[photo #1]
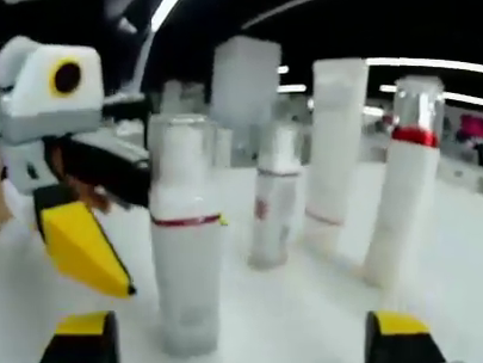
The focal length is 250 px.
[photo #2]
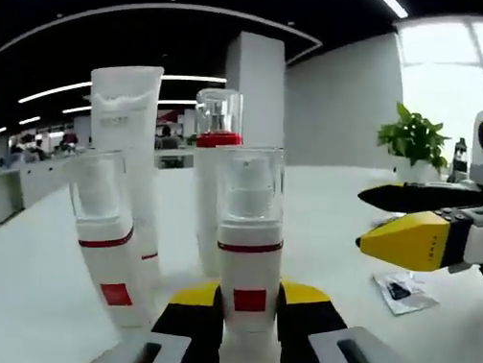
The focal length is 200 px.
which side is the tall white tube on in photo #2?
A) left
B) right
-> A) left
